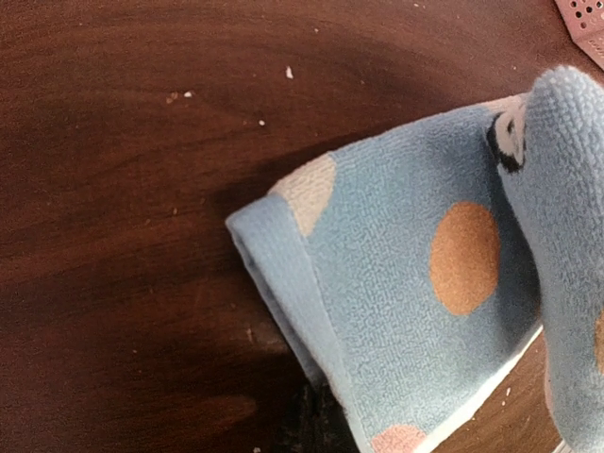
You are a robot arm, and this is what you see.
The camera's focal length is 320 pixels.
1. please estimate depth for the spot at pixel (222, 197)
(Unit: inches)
about 3.5 in
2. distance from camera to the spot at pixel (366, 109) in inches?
about 4.2 in
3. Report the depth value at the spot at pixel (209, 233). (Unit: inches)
about 3.4 in
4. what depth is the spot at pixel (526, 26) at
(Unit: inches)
about 7.0 in
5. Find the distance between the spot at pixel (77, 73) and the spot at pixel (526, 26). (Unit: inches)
about 11.6 in
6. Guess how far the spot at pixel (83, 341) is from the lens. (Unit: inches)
about 2.8 in
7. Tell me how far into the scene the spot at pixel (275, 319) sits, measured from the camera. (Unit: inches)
about 3.6 in
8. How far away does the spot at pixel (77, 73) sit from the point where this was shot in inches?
about 2.7 in
